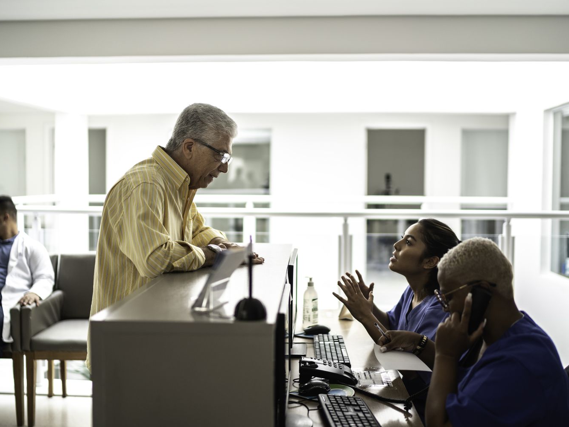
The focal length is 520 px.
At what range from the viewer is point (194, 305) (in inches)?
39.0

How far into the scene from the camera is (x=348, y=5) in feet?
10.2

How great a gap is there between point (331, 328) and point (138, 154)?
263 inches

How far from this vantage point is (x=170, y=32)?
3408mm

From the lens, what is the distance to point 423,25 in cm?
331

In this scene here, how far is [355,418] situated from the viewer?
4.10 feet

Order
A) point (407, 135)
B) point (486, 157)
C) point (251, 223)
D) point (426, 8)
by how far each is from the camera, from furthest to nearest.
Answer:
point (407, 135) → point (486, 157) → point (251, 223) → point (426, 8)

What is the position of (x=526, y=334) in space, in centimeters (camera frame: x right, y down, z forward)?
(58, 29, 124)

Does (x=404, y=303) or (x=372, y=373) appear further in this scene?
(x=404, y=303)

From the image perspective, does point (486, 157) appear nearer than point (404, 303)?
No

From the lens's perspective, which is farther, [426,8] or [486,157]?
[486,157]

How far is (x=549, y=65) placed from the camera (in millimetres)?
4786

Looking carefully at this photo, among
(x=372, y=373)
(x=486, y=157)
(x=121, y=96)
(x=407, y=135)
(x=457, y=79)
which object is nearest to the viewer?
(x=372, y=373)

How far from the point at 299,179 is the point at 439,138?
225 centimetres

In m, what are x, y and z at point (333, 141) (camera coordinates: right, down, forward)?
(0.76, -1.13, 8.15)

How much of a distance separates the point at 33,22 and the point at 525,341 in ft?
11.6

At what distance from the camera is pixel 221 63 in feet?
16.5

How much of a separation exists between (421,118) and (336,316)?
6.05 m

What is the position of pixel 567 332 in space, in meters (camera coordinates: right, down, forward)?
(1.98, 0.83, 3.62)

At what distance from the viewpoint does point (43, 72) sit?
207 inches

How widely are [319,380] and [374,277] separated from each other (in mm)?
1948

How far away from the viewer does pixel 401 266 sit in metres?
1.92

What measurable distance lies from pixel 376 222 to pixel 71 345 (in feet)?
19.0
